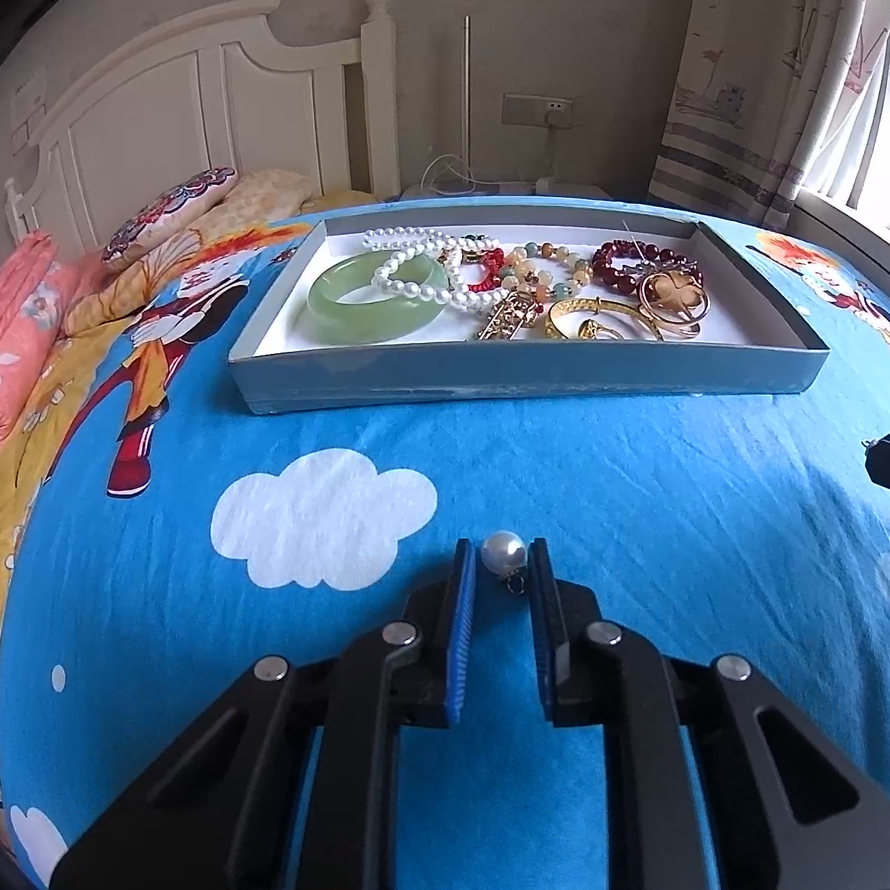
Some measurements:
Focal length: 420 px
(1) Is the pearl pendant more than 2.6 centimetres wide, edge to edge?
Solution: Nope
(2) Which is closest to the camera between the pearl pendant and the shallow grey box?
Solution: pearl pendant
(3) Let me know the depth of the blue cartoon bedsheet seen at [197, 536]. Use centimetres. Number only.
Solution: 13.0
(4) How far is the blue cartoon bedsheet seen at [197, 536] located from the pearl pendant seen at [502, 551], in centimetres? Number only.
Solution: 11.8
